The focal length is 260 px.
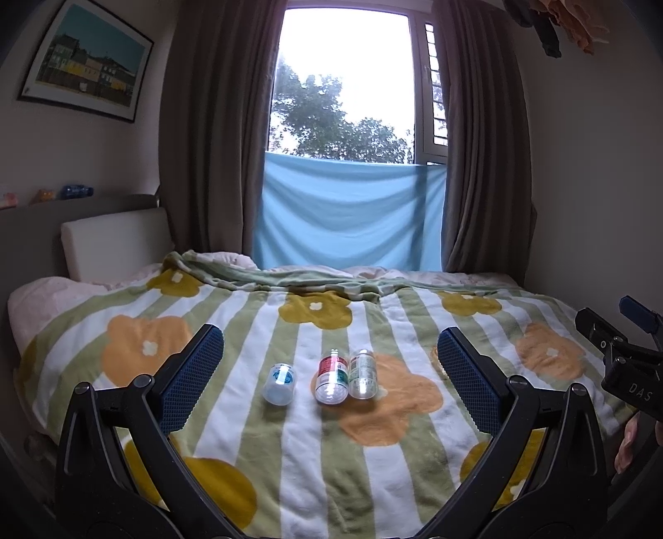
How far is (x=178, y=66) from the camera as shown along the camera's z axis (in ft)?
3.04

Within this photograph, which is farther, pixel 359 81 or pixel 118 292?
pixel 359 81

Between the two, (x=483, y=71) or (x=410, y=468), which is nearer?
(x=410, y=468)

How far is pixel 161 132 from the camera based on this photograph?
1.02m

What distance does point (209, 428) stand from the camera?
328 mm

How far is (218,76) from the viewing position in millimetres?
970

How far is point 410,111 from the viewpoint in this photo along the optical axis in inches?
51.23

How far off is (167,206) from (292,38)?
125.0 centimetres

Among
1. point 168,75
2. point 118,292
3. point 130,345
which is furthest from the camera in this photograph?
point 168,75

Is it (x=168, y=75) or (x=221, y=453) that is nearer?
(x=221, y=453)

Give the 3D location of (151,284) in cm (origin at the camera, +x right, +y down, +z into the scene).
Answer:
(-63.5, 10.3, 73.0)

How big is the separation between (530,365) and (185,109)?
1.76 metres

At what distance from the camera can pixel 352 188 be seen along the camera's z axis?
134.7cm

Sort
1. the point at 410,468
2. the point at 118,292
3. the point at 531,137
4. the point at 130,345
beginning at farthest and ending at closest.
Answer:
the point at 531,137 > the point at 118,292 > the point at 130,345 > the point at 410,468

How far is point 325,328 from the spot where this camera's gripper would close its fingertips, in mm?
626

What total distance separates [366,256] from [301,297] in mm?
613

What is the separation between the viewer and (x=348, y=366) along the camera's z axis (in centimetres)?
52.0

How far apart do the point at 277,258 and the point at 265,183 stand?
417mm

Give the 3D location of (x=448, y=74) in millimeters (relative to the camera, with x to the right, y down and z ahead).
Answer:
(656, -1018, 1059)

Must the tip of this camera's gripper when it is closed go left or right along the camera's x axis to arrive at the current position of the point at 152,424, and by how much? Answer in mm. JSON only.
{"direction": "left", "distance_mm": 52}

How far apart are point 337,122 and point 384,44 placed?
2.175ft

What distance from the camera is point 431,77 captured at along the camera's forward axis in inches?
47.58

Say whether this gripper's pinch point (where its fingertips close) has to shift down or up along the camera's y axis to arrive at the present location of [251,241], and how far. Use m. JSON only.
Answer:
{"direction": "up", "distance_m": 0.105}

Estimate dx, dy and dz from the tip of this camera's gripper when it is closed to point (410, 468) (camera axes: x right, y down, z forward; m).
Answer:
(0.124, 0.300, 0.151)

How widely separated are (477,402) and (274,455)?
0.38m

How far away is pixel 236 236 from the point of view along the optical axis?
119.0cm

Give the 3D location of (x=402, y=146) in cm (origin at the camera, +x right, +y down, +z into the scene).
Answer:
(40.7, -63.1, 135.2)
